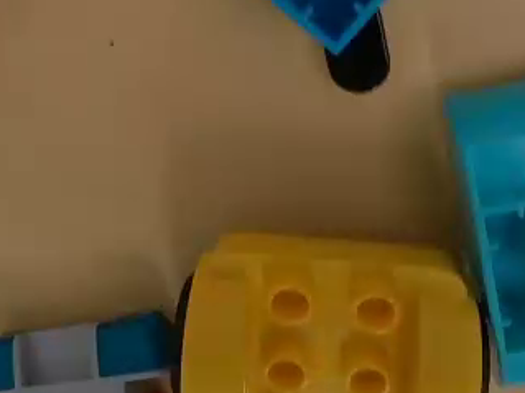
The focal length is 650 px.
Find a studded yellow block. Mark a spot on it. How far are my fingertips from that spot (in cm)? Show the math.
Where the fingertips would meet: pixel (262, 384), depth ~ 9.5 cm
Studded yellow block: pixel (334, 375), depth ~ 12.2 cm
Forward = object depth - fingertip depth = 12.2 - 9.5 = 2.7 cm
Right of the fingertips ~ 1.4 cm
Down from the fingertips ~ 0.8 cm
Total distance = sqrt(forward**2 + right**2 + down**2) = sqrt(2.7**2 + 1.4**2 + 0.8**2) = 3.1 cm
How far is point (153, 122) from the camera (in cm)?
14.0
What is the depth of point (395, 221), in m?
0.141
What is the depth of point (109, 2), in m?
0.133
